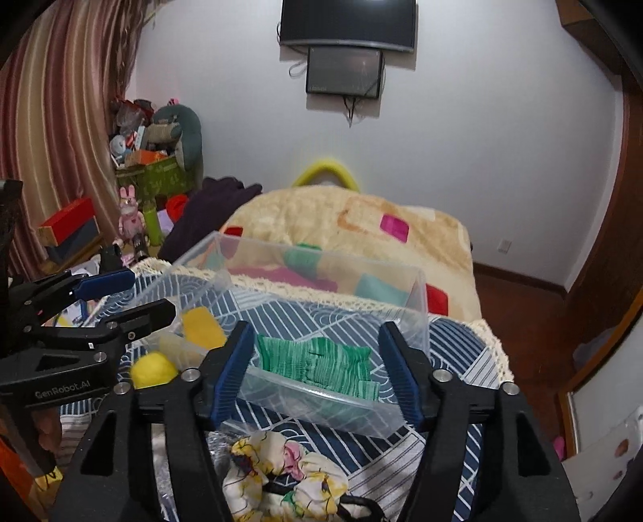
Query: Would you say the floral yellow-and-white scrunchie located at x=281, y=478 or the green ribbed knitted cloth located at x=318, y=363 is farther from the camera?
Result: The green ribbed knitted cloth.
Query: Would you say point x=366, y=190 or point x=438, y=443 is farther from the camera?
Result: Point x=366, y=190.
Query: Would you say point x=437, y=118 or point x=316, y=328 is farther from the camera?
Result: Point x=437, y=118.
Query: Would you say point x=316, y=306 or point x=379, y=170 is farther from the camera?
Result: Point x=379, y=170.
